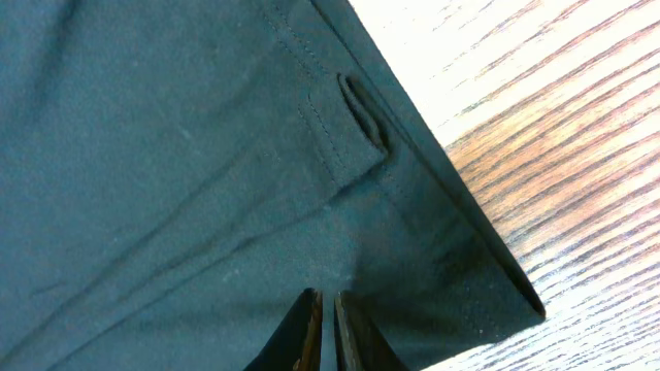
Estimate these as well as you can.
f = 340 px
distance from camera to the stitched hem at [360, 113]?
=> 132 millimetres
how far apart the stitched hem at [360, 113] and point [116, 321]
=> 179 millimetres
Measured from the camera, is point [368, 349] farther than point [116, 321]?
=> no
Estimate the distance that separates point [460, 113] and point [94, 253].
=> 202 millimetres
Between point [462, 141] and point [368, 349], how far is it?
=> 90 millimetres
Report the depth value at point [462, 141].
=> 125 millimetres
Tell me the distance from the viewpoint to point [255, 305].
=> 158 millimetres
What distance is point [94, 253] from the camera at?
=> 187 millimetres
